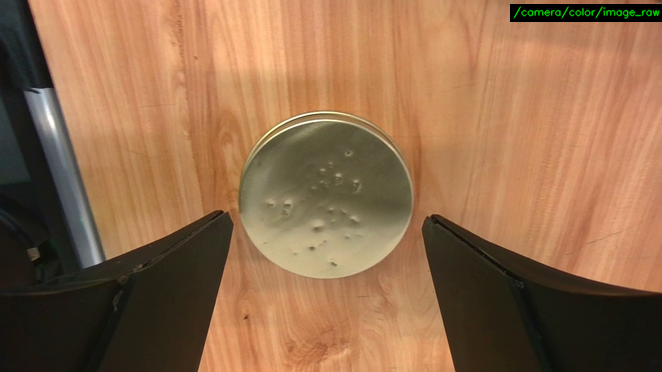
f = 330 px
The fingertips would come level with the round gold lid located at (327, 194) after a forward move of 14 mm.
